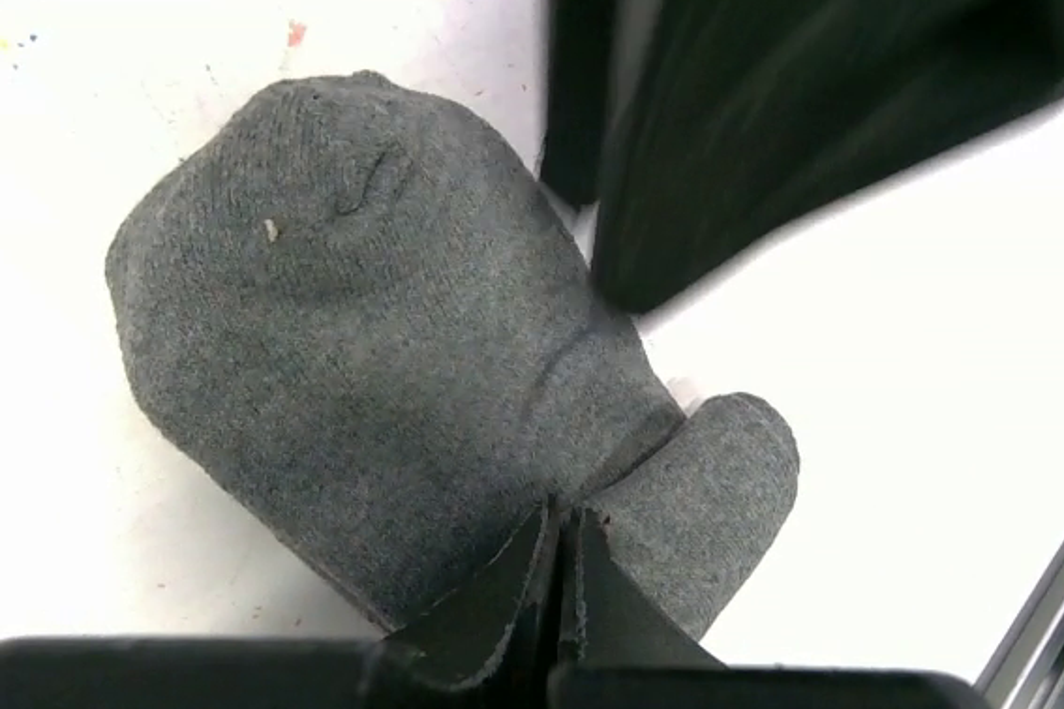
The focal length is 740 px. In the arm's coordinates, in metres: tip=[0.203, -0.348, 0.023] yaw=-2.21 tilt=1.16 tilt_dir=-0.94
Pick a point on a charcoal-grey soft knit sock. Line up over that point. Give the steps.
Charcoal-grey soft knit sock: pixel (364, 331)
Where the gripper would land: (534, 524)
Error right in the image ≈ -0.043 m
Error up in the image ≈ 0.033 m
Image right, in the arm's axes = (cos(yaw), sin(yaw)) = (cos(-2.21), sin(-2.21)) = (-0.597, -0.803)
Image up, in the arm's axes = (-sin(yaw), cos(yaw)) = (0.803, -0.597)
Move = error right × image right + error up × image up = -0.043 × (-0.597, -0.803) + 0.033 × (0.803, -0.597) = (0.052, 0.015) m
Goal = tip + move = (0.203, -0.348) + (0.052, 0.015) = (0.255, -0.333) m
Distance to move = √(0.052² + 0.015²) = 0.054 m
Lined up already (within 0.02 m)? 0.054 ≥ 0.02, so no
